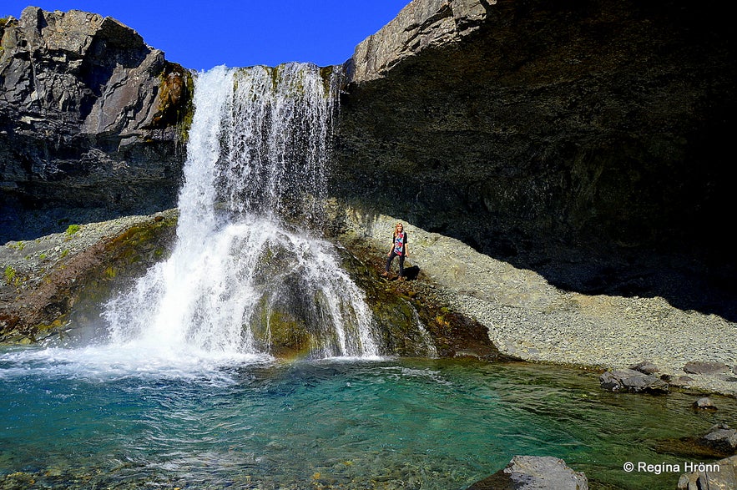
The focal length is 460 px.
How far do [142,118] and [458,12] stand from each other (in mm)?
13008

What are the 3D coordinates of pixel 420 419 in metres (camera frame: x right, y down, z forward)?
(0.87, 2.92, 7.77)

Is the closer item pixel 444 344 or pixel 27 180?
pixel 444 344

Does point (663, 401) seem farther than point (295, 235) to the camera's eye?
No

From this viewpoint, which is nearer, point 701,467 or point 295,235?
point 701,467

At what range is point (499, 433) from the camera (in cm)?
721

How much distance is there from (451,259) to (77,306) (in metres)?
13.2

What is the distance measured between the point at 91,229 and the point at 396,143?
13618mm

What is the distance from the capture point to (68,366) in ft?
34.5

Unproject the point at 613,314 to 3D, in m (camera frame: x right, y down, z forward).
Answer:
(7.93, 2.24, 14.98)

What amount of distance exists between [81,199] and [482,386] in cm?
1944

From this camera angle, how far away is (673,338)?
1279cm

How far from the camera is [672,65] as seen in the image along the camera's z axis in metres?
13.5

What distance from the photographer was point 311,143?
18.5 metres

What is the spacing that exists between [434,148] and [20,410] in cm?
1543

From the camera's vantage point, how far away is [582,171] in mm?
18969

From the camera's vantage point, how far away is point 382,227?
20438 mm

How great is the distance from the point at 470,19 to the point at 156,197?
607 inches

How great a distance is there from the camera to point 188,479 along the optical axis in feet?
17.8

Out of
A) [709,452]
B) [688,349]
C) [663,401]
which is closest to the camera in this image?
[709,452]

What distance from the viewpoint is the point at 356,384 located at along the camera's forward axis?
9703 mm

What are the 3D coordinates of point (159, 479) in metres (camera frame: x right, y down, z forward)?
(-2.42, 2.72, 5.37)

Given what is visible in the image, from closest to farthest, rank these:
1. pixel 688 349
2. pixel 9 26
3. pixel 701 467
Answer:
pixel 701 467 → pixel 688 349 → pixel 9 26
